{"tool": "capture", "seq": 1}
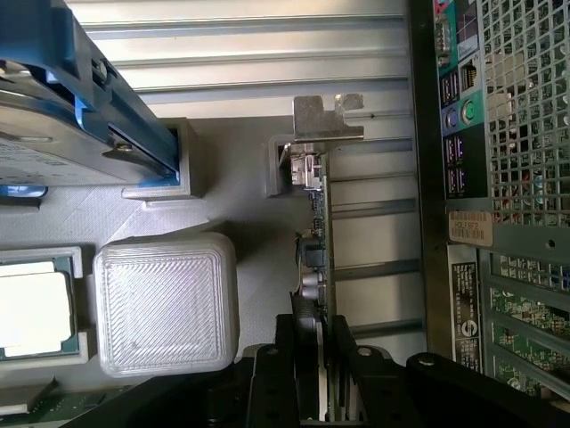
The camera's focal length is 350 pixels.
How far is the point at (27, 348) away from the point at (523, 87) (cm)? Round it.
About 27 centimeters apart.

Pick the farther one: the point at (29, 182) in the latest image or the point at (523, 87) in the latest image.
The point at (29, 182) in the latest image is further away.

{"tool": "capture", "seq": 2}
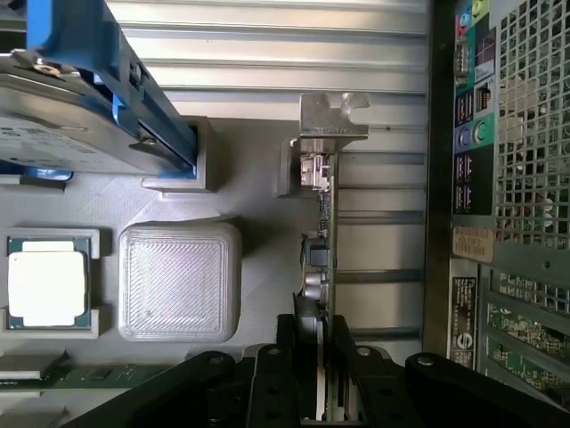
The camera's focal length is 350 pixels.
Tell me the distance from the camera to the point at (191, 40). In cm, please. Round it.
I'd estimate 22 centimeters.

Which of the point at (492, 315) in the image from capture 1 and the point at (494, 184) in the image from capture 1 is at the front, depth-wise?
Closer: the point at (494, 184) in the image from capture 1

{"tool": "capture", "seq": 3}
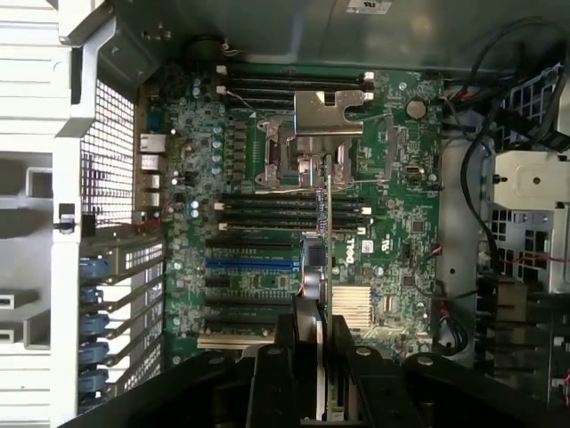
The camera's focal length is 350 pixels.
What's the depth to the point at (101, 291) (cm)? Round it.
Somewhere near 25 centimeters.

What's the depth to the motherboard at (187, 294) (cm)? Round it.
That's 37 centimeters.

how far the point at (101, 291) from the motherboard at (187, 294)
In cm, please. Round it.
It's about 12 centimeters.

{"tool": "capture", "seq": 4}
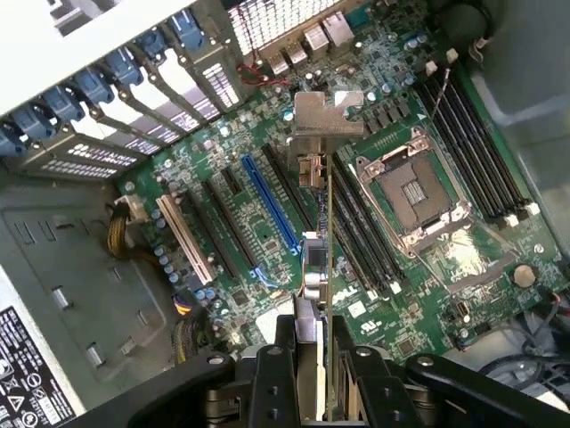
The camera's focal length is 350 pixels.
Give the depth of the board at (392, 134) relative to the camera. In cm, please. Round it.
The depth is 31 centimeters.

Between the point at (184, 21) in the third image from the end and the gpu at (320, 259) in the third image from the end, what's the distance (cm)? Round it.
It comes to 18 centimeters.

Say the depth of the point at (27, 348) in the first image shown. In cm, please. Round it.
The camera is 19 centimeters from the point at (27, 348) in the first image shown.

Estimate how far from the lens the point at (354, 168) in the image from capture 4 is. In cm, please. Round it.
Depth: 31 centimeters.

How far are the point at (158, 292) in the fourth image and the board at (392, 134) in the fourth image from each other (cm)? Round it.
25 centimeters

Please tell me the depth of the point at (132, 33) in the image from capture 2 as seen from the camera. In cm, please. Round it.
It's about 22 centimeters away.

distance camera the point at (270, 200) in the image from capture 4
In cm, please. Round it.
About 31 centimeters from the camera.

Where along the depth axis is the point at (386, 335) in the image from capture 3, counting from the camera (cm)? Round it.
Roughly 37 centimeters.

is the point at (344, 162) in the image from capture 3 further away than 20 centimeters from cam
Yes.

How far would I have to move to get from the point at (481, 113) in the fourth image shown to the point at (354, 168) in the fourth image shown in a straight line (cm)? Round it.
Somewhere around 12 centimeters.

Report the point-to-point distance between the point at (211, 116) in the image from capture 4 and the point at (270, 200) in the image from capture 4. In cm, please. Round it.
Looks like 9 centimeters.

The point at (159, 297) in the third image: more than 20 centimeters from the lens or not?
Yes.

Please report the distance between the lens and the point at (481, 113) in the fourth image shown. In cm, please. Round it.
Close to 31 centimeters.

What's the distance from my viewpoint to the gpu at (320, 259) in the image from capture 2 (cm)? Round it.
Depth: 14 centimeters.

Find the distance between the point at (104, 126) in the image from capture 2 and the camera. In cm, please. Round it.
The depth is 11 centimeters.

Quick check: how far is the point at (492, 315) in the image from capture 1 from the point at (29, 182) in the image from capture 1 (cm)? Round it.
~27 centimeters

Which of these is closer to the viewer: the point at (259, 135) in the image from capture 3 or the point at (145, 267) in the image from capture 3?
That's the point at (145, 267) in the image from capture 3.

